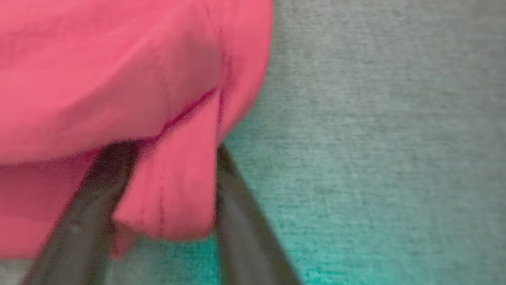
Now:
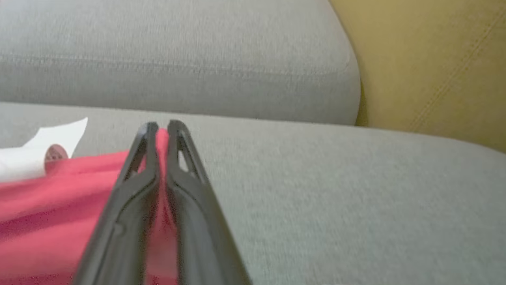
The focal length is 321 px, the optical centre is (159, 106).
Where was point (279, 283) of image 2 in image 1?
out of view
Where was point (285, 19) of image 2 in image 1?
out of view
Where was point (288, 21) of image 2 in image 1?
out of view
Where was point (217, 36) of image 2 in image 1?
out of view
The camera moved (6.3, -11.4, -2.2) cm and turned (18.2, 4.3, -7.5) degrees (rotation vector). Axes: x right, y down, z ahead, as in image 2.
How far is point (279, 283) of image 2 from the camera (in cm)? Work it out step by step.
Same point in image 1: out of view, so can't triangulate
Depth by eye ≈ 18.3 cm
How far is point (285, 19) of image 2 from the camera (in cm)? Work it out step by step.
Same point in image 1: out of view, so can't triangulate
Depth by eye ≈ 45.4 cm
